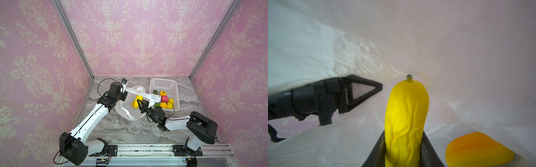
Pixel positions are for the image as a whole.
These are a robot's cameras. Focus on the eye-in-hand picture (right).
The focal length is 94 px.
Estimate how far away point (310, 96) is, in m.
0.140
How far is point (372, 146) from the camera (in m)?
0.248
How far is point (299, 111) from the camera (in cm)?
14.0
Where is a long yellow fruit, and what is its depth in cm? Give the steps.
Pixel: (406, 115)
Endpoints: (385, 118), (424, 125)
Span in the image = sqrt((424 - 385)**2 + (125 - 118)**2) = 40 px
Real span ~ 3.0 cm
Distance from the camera = focal length * real span / span in the image = 94 * 3.0 / 40 = 7.0 cm
